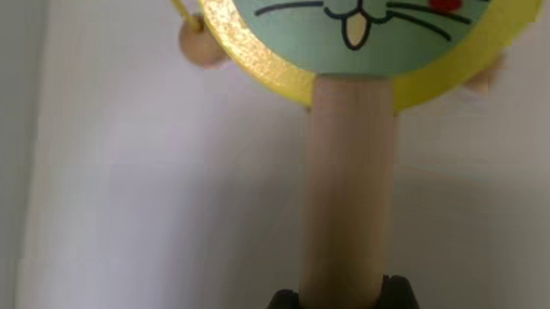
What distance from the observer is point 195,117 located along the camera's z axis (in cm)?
12.4

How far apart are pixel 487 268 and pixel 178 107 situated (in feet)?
0.274

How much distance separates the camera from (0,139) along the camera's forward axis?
12.2cm

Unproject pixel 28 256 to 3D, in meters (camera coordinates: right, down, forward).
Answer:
(-0.063, 0.026, 0.127)

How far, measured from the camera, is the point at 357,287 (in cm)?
8.8

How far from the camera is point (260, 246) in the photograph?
0.378ft

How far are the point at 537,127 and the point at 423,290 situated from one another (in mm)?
45

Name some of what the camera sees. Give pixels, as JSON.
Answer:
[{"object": "wooden handle", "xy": [342, 189]}, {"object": "small bead", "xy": [207, 48]}]

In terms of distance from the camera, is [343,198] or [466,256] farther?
[466,256]

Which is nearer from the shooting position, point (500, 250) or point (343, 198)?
point (343, 198)

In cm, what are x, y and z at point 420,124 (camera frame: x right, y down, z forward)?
(3.5, -0.7, 11.3)

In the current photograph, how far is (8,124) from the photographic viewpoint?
0.410ft

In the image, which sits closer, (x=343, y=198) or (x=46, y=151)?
(x=343, y=198)

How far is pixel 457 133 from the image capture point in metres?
0.111

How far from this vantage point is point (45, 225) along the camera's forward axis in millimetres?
127

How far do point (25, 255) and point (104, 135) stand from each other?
0.037 metres

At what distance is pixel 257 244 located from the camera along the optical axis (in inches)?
4.55
